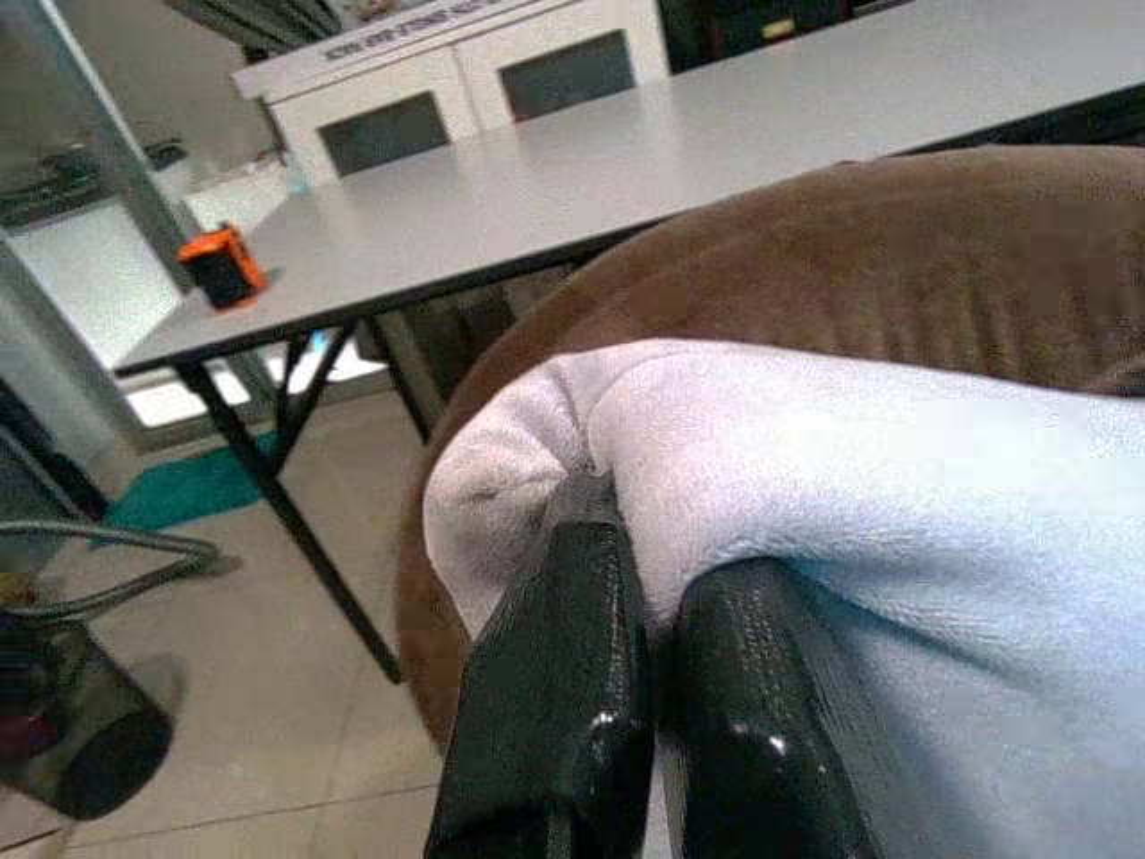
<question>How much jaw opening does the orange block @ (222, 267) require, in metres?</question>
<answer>0.072 m</answer>
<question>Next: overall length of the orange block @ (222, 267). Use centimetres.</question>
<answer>10.2 cm</answer>
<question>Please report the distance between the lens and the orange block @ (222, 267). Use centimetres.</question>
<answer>86.5 cm</answer>
